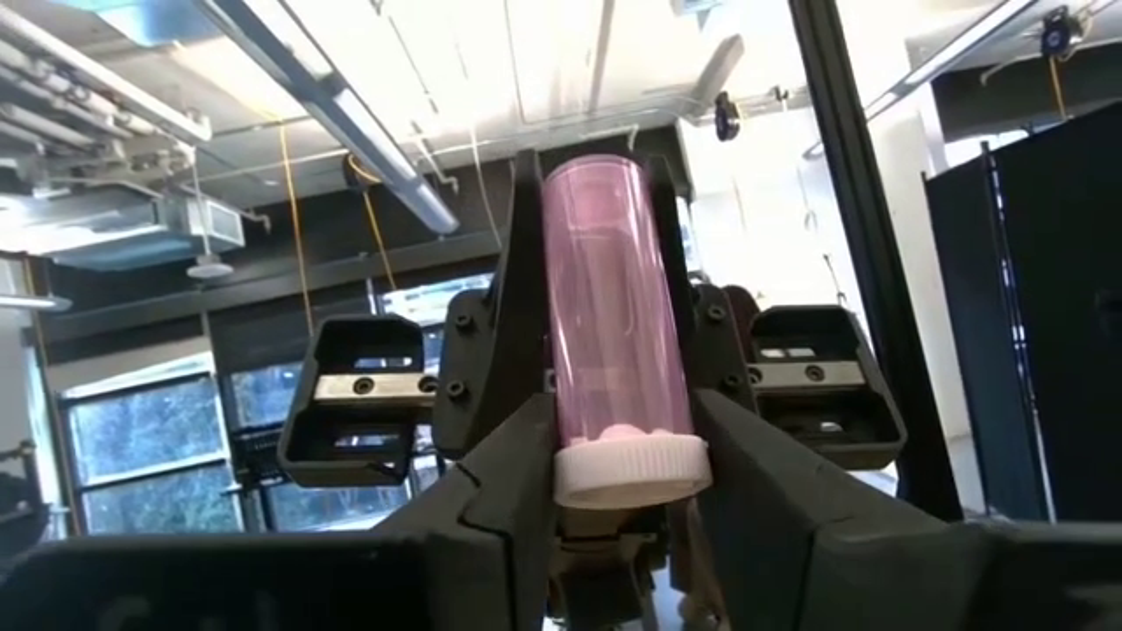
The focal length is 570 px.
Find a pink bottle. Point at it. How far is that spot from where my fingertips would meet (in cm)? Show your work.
Where the fingertips would meet: at (619, 420), depth ≈ 11.0 cm
Pink bottle: at (633, 458), depth ≈ 8.1 cm
Ahead = object depth - fingertip depth = 8.1 - 11.0 = -2.9 cm
Right of the fingertips ≈ -0.1 cm
Down from the fingertips ≈ 0.1 cm
Distance = √(ahead² + right² + down²) = √((-2.9)² + (-0.1)² + 0.1²) = 2.9 cm
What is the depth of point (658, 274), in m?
0.10
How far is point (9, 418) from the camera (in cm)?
372.2
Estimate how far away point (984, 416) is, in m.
2.69
